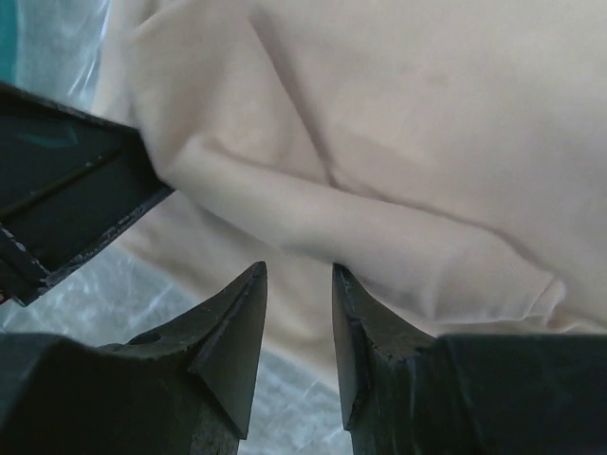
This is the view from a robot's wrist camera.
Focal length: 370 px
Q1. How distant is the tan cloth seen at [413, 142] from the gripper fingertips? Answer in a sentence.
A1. The gap between the jaw tips and the tan cloth seen at [413, 142] is about 73 millimeters.

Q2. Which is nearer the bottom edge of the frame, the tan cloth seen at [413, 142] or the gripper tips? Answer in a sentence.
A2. The gripper tips are nearer the bottom of the frame than the tan cloth seen at [413, 142].

